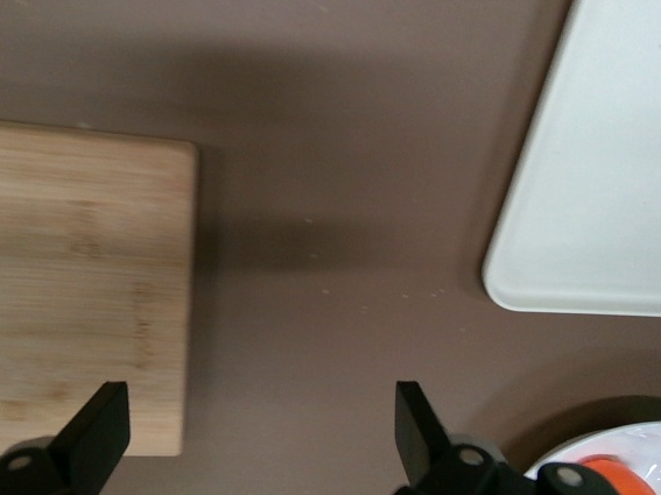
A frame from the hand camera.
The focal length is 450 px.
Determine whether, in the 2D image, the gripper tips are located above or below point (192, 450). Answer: above
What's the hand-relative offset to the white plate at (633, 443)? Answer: right by 312 millimetres, down by 154 millimetres, forward by 220 millimetres
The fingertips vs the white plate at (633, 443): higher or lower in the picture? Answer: higher
